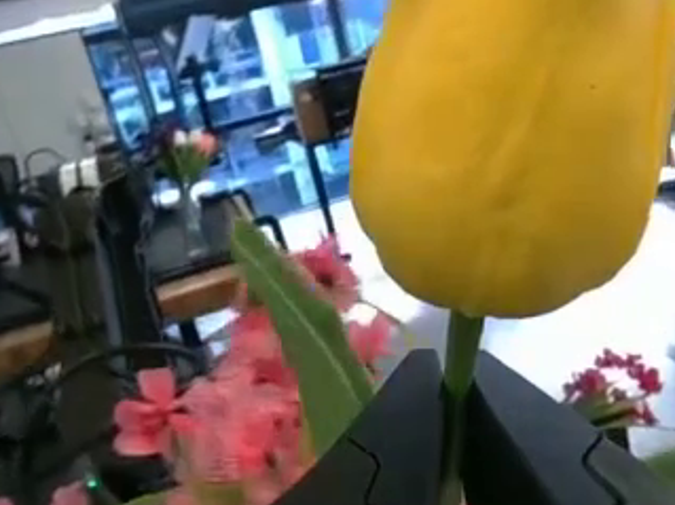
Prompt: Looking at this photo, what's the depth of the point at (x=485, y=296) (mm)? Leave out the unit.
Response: 82

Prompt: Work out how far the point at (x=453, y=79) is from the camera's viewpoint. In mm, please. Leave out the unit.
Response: 77

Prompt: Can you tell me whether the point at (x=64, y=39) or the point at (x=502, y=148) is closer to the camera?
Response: point at (x=502, y=148)

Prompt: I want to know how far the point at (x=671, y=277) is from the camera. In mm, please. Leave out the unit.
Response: 3027

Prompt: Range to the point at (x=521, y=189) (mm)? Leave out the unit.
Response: 76

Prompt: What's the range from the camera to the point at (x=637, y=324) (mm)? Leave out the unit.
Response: 2709

